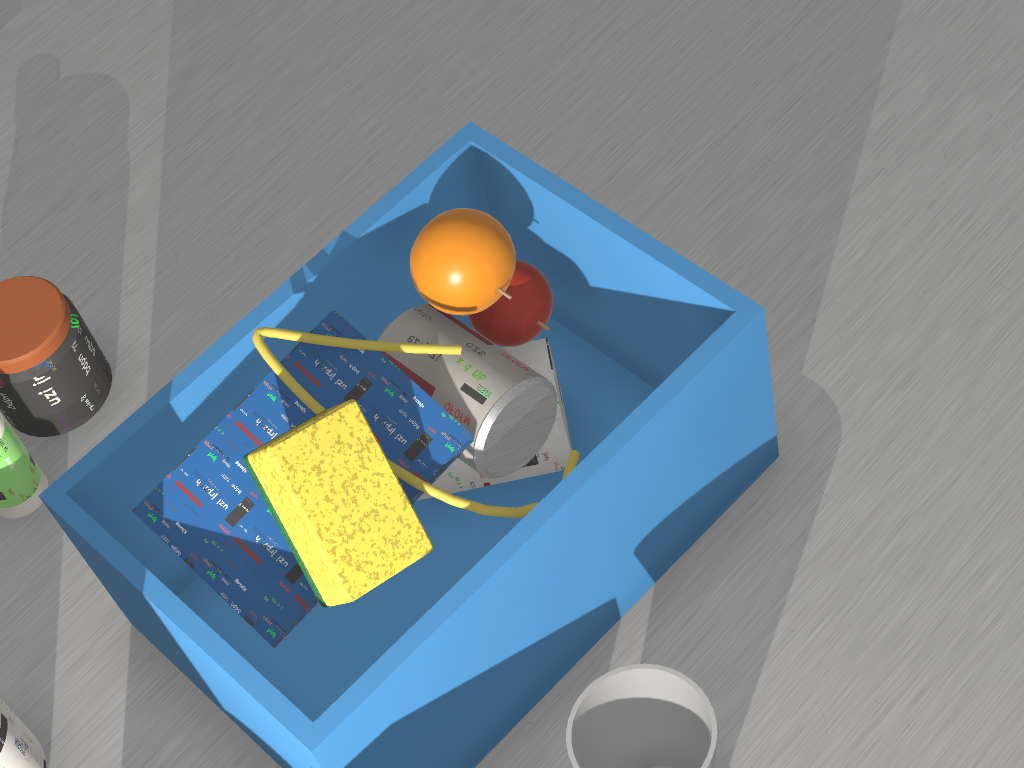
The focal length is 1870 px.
So how far away from us is the sponge near <338, 504> in this picture in centimetres?

108.5 centimeters

So how far away from us is the can near <477, 389> in this picture in centimetres?

116.7 centimeters

So how far away from us is the point at <613, 580> in this picture in centimetres?

118.6 centimeters

